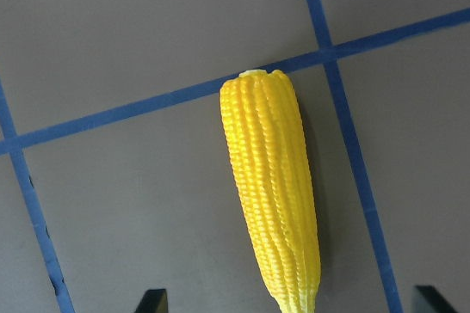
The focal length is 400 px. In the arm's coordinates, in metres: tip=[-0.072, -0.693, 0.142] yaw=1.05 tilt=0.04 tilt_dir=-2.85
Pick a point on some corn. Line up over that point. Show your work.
Corn: pixel (275, 195)
Where the gripper would land: (279, 233)
Offset right in the image ≈ -0.003 m
Offset up in the image ≈ 0.025 m
Image right, in the arm's axes = (cos(yaw), sin(yaw)) = (cos(1.05), sin(1.05)) = (0.498, 0.867)
Image up, in the arm's axes = (-sin(yaw), cos(yaw)) = (-0.867, 0.498)
Move = offset right * image right + offset up * image up = -0.003 * (0.498, 0.867) + 0.025 * (-0.867, 0.498) = (-0.023, 0.010) m
Goal = tip + move = (-0.072, -0.693) + (-0.023, 0.010) = (-0.095, -0.683) m
Length of the move = sqrt((-0.023)^2 + 0.010^2) = 0.025 m
Lined up before moving (within 0.02 m)? 0.025 >= 0.02, so no
